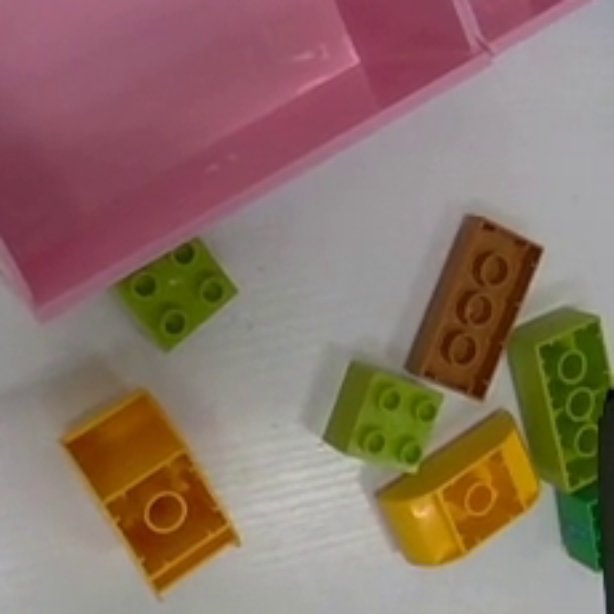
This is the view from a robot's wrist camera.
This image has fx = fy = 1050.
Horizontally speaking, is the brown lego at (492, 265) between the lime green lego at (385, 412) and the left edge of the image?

no

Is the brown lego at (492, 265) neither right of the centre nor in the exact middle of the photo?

no

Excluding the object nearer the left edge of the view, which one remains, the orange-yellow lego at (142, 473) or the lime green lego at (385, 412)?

the lime green lego

